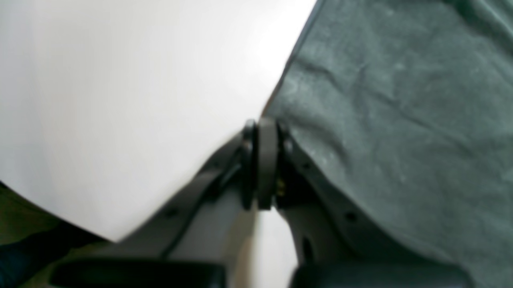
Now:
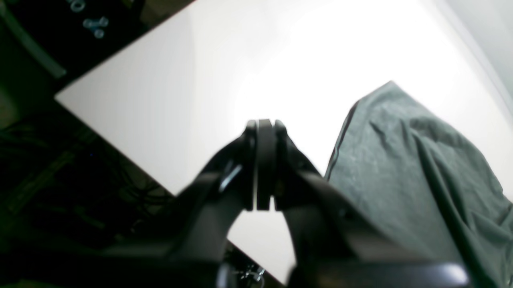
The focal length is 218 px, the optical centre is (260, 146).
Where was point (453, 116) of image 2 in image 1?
out of view
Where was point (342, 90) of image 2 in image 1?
out of view
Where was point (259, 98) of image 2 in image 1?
out of view
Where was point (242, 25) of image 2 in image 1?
out of view
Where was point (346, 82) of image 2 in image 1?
out of view
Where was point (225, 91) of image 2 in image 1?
out of view
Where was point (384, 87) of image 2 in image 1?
out of view
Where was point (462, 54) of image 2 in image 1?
out of view
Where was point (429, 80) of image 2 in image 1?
out of view
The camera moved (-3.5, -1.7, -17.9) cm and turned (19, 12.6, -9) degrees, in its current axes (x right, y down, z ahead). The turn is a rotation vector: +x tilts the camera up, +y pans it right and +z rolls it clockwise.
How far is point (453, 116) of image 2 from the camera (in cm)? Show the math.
Match in image 1: out of view, so can't triangulate
Depth by eye ~ 46.4 cm
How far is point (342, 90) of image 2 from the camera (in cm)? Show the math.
Match in image 1: out of view, so can't triangulate
Depth by eye ~ 36.8 cm
